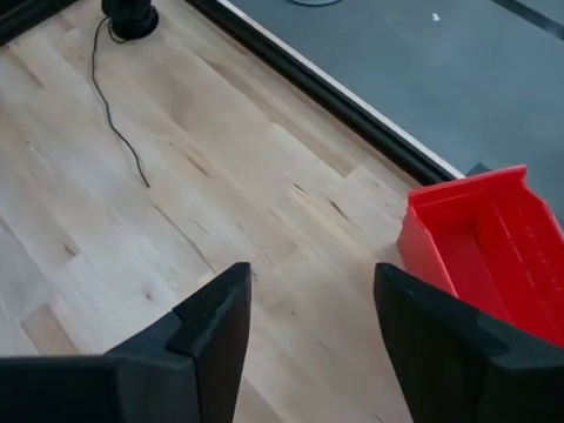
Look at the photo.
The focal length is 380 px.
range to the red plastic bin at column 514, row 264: 33.7 cm
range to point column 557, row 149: 134.4 cm
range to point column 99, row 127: 46.5 cm
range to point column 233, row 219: 41.2 cm
